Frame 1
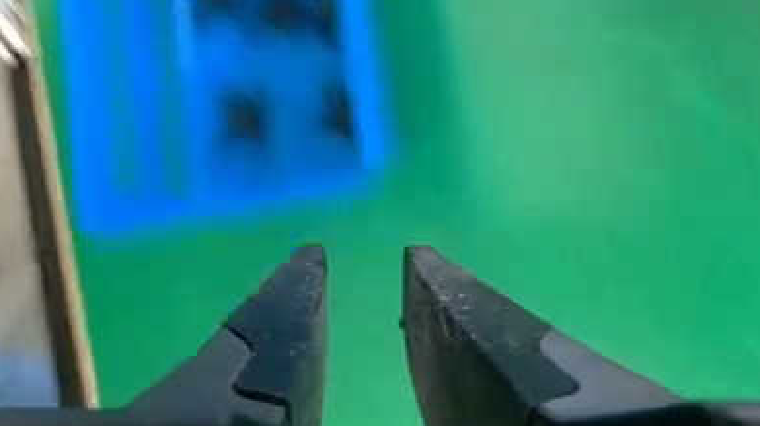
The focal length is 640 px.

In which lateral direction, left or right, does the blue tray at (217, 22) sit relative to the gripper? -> left
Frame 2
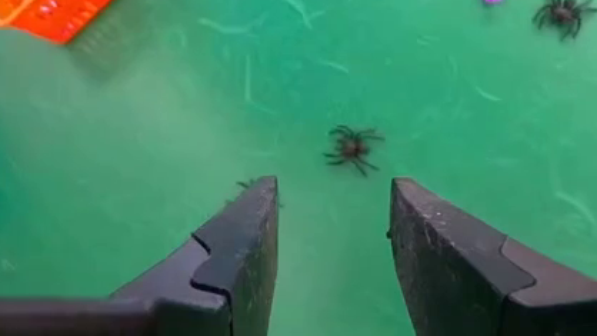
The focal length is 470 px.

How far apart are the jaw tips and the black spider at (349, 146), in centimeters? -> 16.4
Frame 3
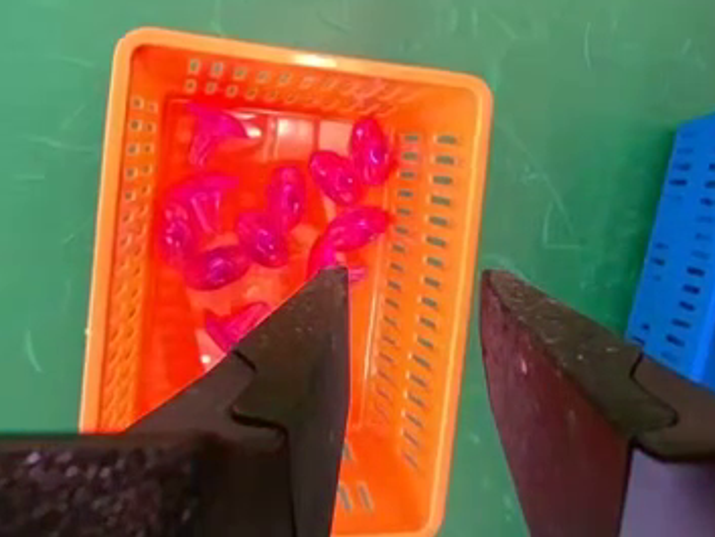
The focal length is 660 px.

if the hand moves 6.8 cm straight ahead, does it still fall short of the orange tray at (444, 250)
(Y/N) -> Y
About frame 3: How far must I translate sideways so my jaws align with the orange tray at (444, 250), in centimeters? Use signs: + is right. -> +1.8
